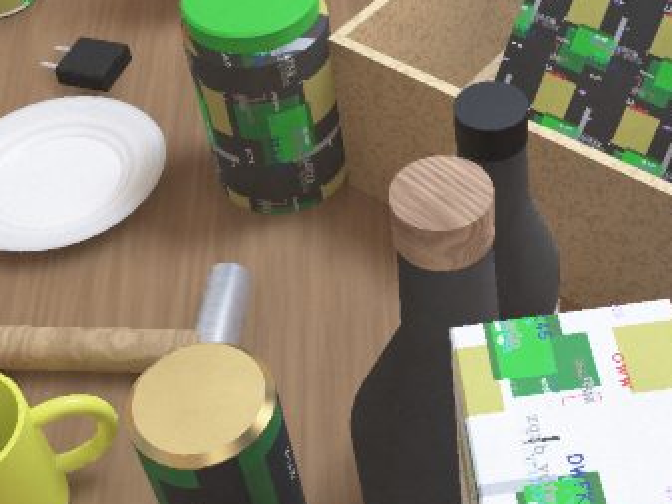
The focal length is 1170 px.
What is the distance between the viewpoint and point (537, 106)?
71.3 cm

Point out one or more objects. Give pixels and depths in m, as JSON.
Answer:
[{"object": "can", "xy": [220, 463], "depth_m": 0.499}, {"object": "plate", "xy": [52, 174], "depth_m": 0.799}]

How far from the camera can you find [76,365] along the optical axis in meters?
0.68

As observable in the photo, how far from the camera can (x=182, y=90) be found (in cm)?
84.9

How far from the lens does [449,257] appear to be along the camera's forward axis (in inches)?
13.07

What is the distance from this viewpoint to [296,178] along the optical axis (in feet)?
2.39

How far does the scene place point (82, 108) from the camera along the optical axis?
0.83 meters

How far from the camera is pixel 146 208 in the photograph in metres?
0.77

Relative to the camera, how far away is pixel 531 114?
0.72 metres
